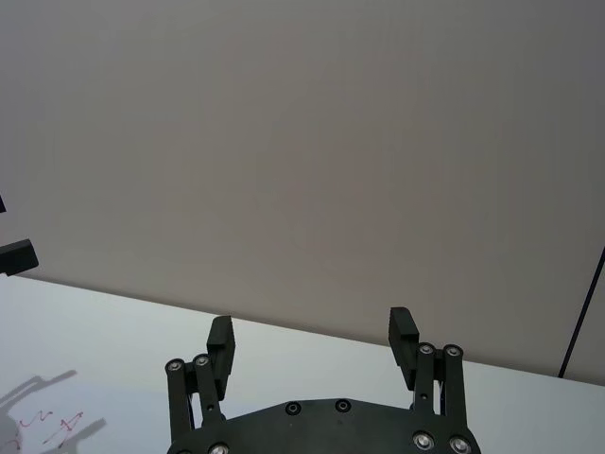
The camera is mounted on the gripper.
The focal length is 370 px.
The spot at pixel (94, 26): more than 30 cm from the lens or not?

Yes.

Who is nearer to the camera, the spot at pixel (162, 376) or the spot at pixel (287, 295)?

The spot at pixel (162, 376).

Between the spot at pixel (129, 197) and the plain wall at (302, 142), what's closest to the camera?

The plain wall at (302, 142).

Say whether the spot at pixel (407, 293) is located less than 30 cm from the camera that shot this.

No.

If you measured straight from the spot at pixel (93, 322) to the plain wall at (302, 142) with a ruler, what would you get? Round it.

32 cm.

